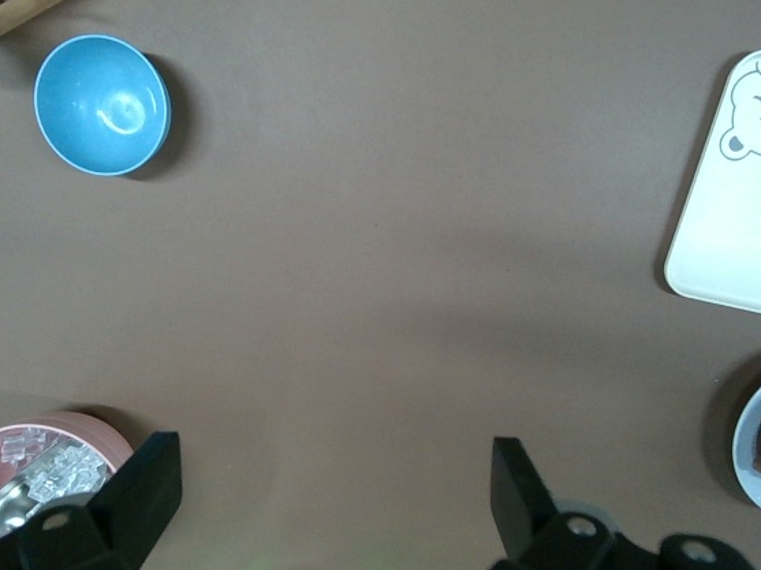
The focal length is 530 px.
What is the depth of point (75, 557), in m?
0.090
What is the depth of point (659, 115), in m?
0.560
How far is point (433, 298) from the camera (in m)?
0.606
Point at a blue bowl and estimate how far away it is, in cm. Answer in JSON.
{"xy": [101, 105], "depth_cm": 55.8}
